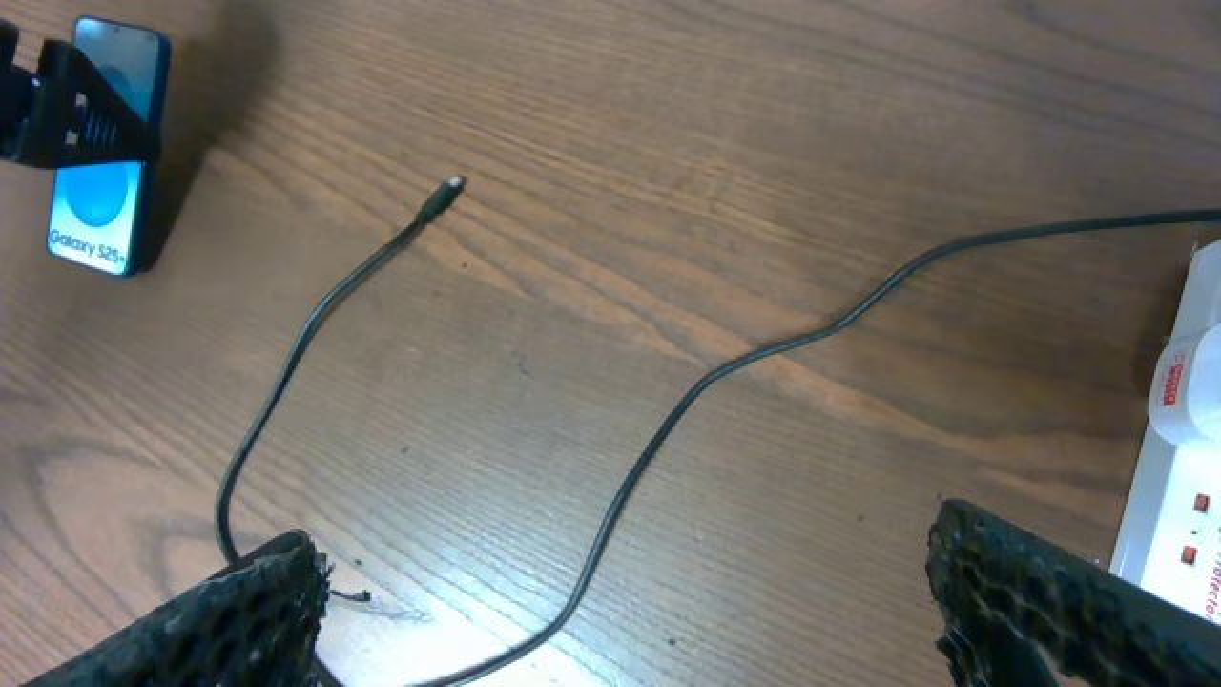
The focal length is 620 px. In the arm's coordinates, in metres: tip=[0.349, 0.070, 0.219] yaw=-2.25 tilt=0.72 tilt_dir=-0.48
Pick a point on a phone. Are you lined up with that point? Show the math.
Phone: pixel (100, 193)
Going straight down, the gripper lands at: (684, 531)
Error right in the image: about -0.353 m
Error up in the image: about 0.198 m
Image right, in the arm's axes = (cos(yaw), sin(yaw)) = (cos(-2.25), sin(-2.25)) = (-0.628, -0.778)
Image up, in the arm's axes = (-sin(yaw), cos(yaw)) = (0.778, -0.628)
Move = error right * image right + error up * image up = -0.353 * (-0.628, -0.778) + 0.198 * (0.778, -0.628) = (0.376, 0.150) m
Goal = tip + move = (0.349, 0.070) + (0.376, 0.150) = (0.725, 0.220) m
Distance to move = sqrt(0.376^2 + 0.150^2) = 0.405 m
Lined up (within 0.02 m)? 0.405 >= 0.02, so no
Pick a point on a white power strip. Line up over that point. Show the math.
White power strip: pixel (1168, 544)
Going straight down, the gripper lands at: (684, 531)
Error right in the image: about 0.198 m
Error up in the image: about -0.003 m
Image right, in the arm's axes = (cos(yaw), sin(yaw)) = (cos(-2.25), sin(-2.25)) = (-0.628, -0.778)
Image up, in the arm's axes = (-sin(yaw), cos(yaw)) = (0.778, -0.628)
Move = error right * image right + error up * image up = 0.198 * (-0.628, -0.778) + (-0.003) * (0.778, -0.628) = (-0.127, -0.152) m
Goal = tip + move = (0.349, 0.070) + (-0.127, -0.152) = (0.222, -0.082) m
Distance to move = sqrt((-0.127)^2 + (-0.152)^2) = 0.198 m
Lined up before the move (within 0.02 m)? 0.198 >= 0.02, so no
